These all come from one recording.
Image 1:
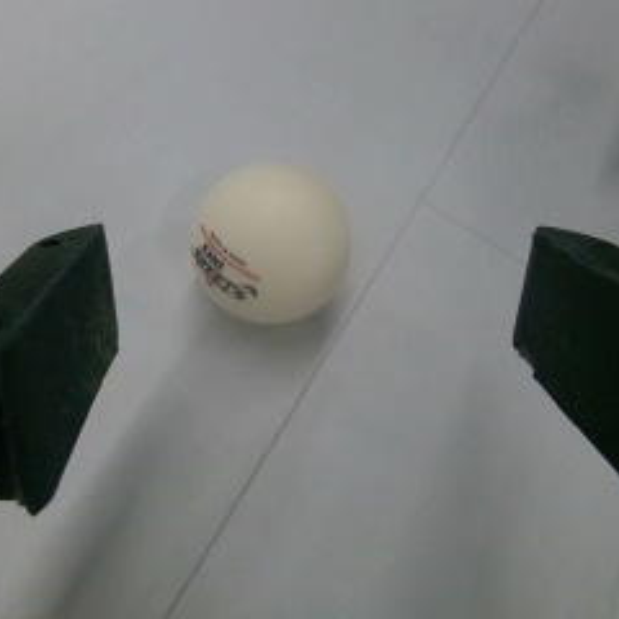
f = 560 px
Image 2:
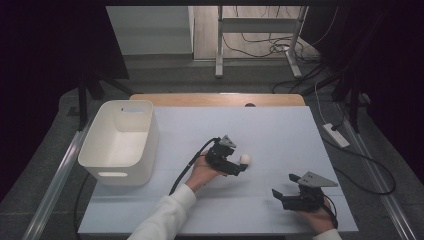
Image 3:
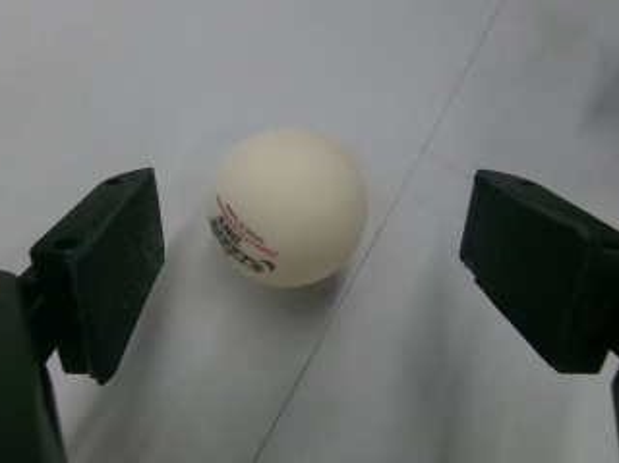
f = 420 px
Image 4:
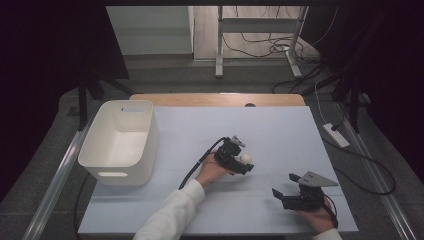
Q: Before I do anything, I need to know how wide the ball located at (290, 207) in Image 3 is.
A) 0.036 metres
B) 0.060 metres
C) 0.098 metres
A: A) 0.036 metres
